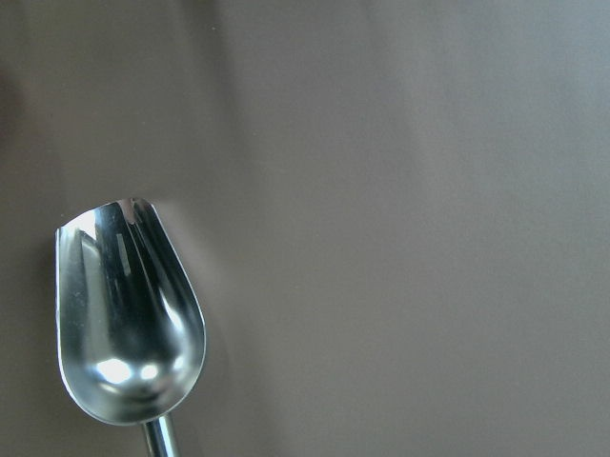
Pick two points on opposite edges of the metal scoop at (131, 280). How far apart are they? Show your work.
Actual size: about 14.7 cm
Edge pixels: (131, 199), (131, 424)
Apparent size = 424 - 199 = 225 px
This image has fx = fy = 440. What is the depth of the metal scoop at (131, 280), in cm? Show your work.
Depth = focal length * actual size / apparent size = 440 * 14.7 / 225 = 28.7 cm
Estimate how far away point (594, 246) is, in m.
0.318
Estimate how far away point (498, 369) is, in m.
0.320
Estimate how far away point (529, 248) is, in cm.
31.8
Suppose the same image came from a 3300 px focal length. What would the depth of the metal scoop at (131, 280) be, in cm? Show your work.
Depth = focal length * actual size / apparent size = 3300 * 14.7 / 225 = 215.6 cm
